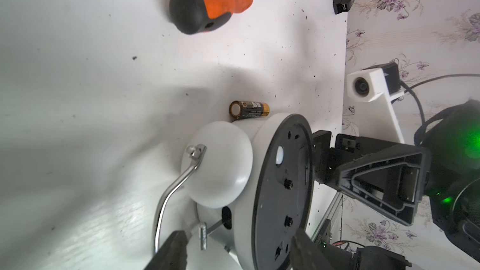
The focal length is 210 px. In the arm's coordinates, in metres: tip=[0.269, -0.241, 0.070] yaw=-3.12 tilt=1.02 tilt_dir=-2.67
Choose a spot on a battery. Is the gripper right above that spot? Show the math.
Battery: pixel (242, 110)
Going straight down, the gripper lands at: (158, 202)
Error right in the picture ~ 0.073 m
Error up in the picture ~ 0.049 m
Picture right, in the arm's axes = (cos(yaw), sin(yaw)) = (cos(-3.12), sin(-3.12)) = (-1.000, -0.022)
Picture up, in the arm's axes = (-sin(yaw), cos(yaw)) = (0.022, -1.000)
Move = error right * picture right + error up * picture up = 0.073 * (-1.000, -0.022) + 0.049 * (0.022, -1.000) = (-0.072, -0.051) m
Goal = tip + move = (0.269, -0.241) + (-0.072, -0.051) = (0.197, -0.292) m
Distance to move = sqrt((-0.072)**2 + (-0.051)**2) = 0.088 m
Lined up (within 0.02 m)? 0.088 >= 0.02, so no
